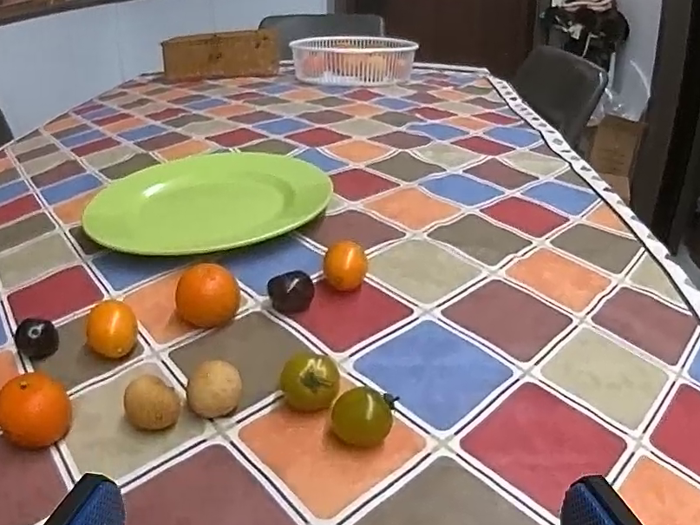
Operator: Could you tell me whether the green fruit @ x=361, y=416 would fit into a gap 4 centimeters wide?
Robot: Yes
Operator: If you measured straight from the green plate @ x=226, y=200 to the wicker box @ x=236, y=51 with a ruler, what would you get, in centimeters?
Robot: Close to 74.8 centimeters.
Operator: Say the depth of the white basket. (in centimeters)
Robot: The depth is 95.1 centimeters.
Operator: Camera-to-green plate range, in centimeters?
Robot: I'd estimate 47.8 centimeters.
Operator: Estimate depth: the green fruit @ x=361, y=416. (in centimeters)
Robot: 24.0 centimeters or so.
